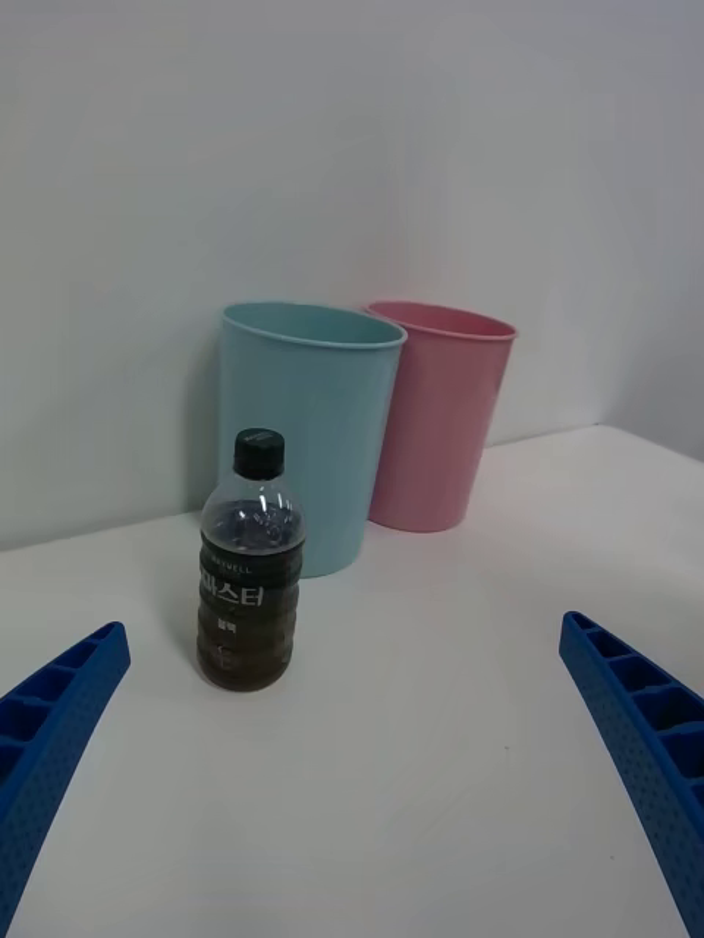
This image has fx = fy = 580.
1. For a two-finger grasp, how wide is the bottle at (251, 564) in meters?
0.066
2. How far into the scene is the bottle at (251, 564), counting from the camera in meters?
0.356
